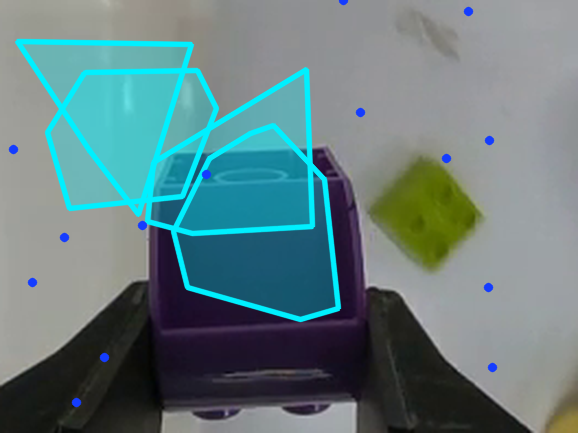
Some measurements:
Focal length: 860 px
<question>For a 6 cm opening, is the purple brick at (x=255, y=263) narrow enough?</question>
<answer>yes</answer>
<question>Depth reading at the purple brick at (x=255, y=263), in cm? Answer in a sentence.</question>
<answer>The scene depth at the purple brick at (x=255, y=263) is 13.9 cm.</answer>
